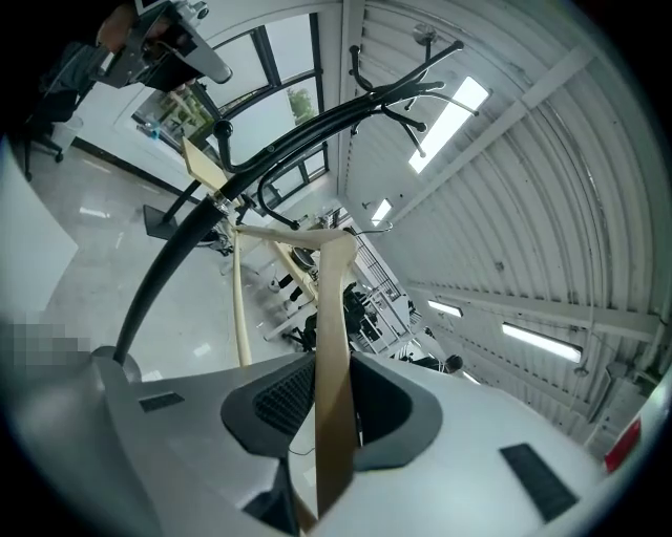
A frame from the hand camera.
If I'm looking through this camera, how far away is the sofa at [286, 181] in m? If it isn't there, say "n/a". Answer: n/a
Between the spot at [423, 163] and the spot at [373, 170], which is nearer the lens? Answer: the spot at [423, 163]
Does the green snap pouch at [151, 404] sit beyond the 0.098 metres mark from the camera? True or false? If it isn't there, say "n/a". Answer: n/a
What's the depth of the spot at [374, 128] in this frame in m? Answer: 1.90 metres
